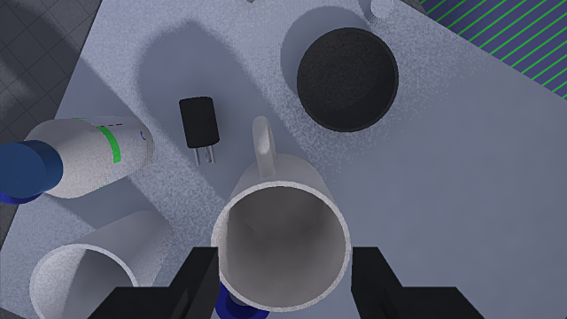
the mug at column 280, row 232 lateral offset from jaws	Left by 0.4cm
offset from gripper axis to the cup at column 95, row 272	Left by 15.2cm, then down by 7.0cm
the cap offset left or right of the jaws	Right by 7.2cm
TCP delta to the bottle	Left by 12.4cm, then up by 3.3cm, then forward by 6.5cm
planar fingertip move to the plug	Left by 6.5cm, then up by 4.6cm
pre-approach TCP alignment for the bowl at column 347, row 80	Right by 5.3cm, then up by 8.2cm
